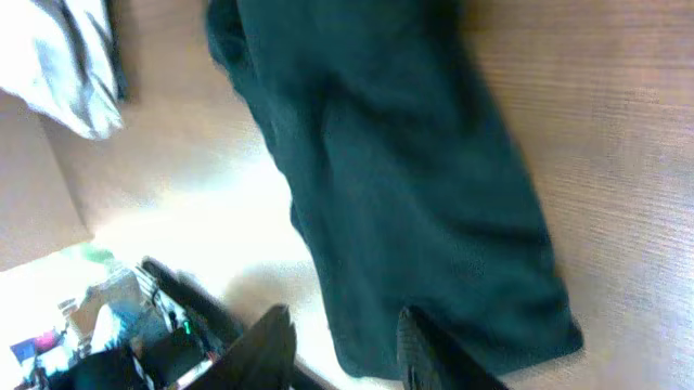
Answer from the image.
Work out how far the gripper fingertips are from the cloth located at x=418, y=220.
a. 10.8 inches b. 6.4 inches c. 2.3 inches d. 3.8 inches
d. 3.8 inches

